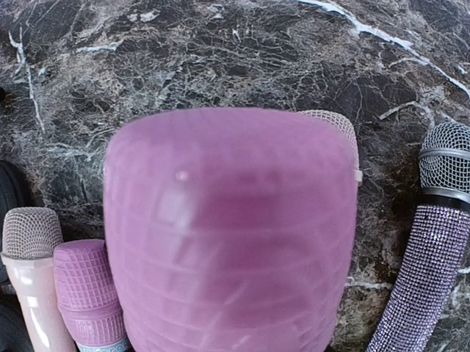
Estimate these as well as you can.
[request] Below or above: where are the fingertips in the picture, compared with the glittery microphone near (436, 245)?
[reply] below
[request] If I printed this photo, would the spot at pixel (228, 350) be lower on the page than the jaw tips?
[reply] yes
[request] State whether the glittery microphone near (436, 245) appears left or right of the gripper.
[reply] right
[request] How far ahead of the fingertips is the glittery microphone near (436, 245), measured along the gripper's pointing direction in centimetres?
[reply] around 1.8 cm
